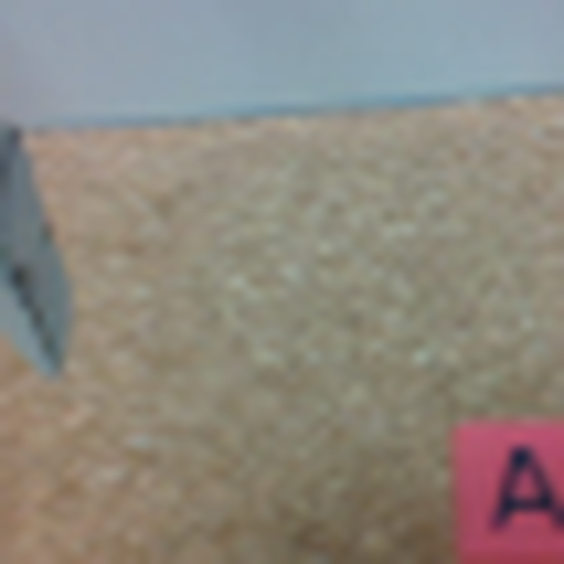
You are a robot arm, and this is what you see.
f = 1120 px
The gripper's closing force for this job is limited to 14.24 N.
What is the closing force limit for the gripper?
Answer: 14.24 N
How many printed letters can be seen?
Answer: There is one letter in view.
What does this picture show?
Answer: It shows a blurry close view of a speckled tan surface with a pink square marked with an A at the lower right and a grey pointed object at the left edge.
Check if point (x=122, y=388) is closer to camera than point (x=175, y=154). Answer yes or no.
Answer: yes
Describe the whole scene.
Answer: A speckled tan surface fills most of the view, with a plain pale blue-grey area across the top. A pink piece with a dark letter A is partly cut off at the lower right. A grey, pointed shape, probably part of the gripper, comes in from the left edge.
